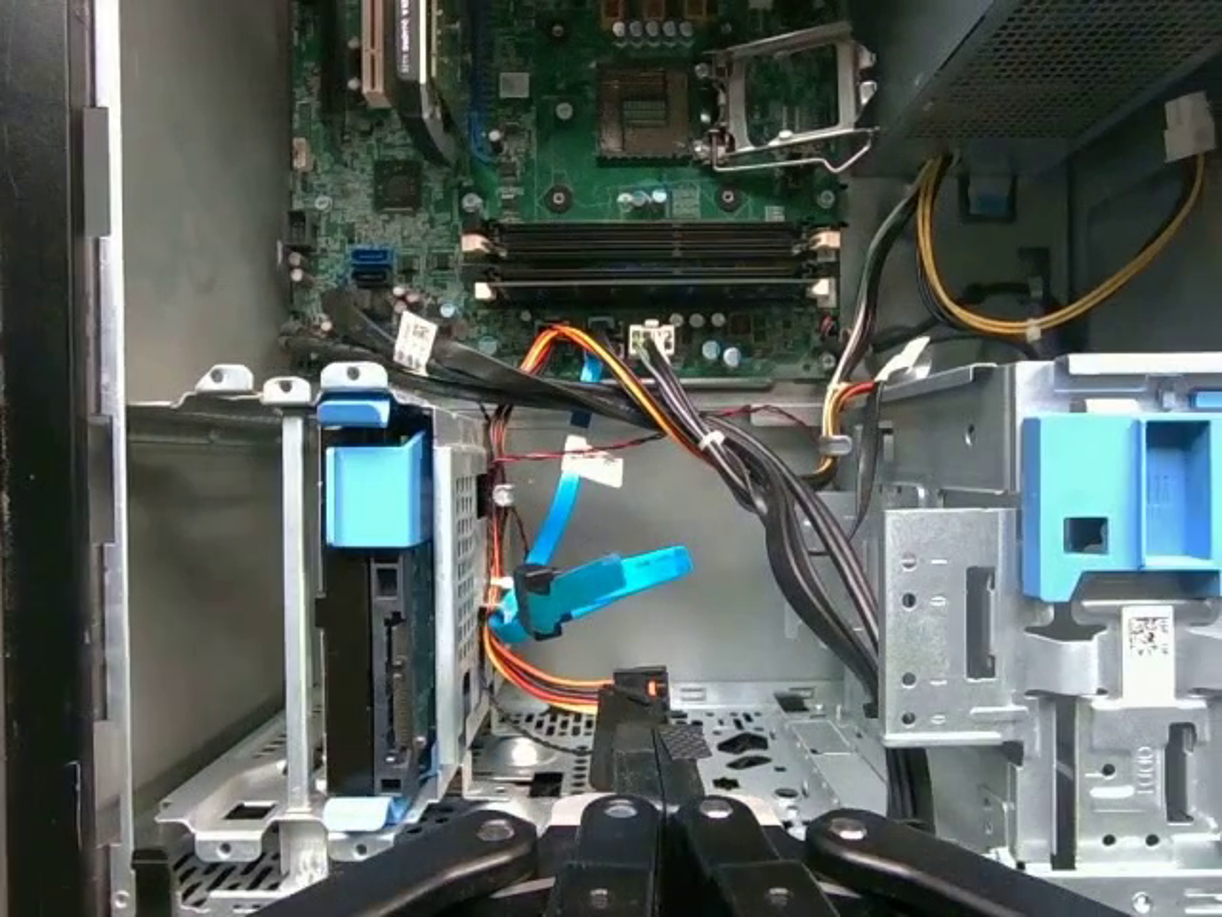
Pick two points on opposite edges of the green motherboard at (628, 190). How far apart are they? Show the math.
Physical size: about 24.4 cm
Endpoints: (293, 190), (842, 190)
Size in the image = 842 - 293 = 549 px
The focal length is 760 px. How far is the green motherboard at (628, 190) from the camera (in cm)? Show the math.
Distance from the camera = focal length * physical size / size in the image = 760 * 24.4 / 549 = 33.8 cm
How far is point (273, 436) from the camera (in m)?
0.324
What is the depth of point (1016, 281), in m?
0.342
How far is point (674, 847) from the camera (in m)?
0.116
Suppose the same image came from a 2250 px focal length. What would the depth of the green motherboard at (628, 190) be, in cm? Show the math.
Distance from the camera = focal length * physical size / size in the image = 2250 * 24.4 / 549 = 100.0 cm
